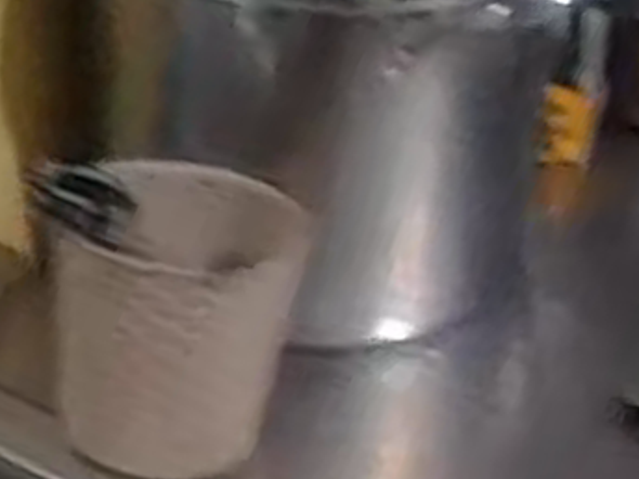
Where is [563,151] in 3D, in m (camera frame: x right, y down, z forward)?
(0.192, -0.069, 1.178)

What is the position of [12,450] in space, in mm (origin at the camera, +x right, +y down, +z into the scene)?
(-179, 123, 835)

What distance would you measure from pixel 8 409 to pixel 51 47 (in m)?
0.24

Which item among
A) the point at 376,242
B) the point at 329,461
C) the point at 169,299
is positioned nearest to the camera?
the point at 169,299

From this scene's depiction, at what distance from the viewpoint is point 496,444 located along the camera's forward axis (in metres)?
0.88

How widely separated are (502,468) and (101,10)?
1.241 feet

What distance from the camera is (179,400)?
0.79 metres

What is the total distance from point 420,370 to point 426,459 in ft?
0.29

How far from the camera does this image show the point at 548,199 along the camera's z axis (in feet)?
3.84

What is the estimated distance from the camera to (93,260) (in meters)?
0.76

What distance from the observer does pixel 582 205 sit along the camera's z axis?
1196 millimetres

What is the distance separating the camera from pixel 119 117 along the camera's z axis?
1013mm

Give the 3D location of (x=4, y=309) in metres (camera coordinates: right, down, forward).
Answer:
(-0.207, 0.045, 0.942)

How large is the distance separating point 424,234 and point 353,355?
9.4 centimetres

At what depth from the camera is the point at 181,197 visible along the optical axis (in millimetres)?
849

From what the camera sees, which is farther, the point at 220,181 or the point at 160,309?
the point at 220,181

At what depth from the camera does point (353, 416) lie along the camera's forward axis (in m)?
0.89

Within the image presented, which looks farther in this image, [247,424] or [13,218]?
[13,218]

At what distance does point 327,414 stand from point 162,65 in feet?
0.85

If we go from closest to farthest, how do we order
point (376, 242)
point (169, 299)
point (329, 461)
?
1. point (169, 299)
2. point (329, 461)
3. point (376, 242)

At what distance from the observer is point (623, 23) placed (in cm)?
120.3

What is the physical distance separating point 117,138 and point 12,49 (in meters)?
0.11
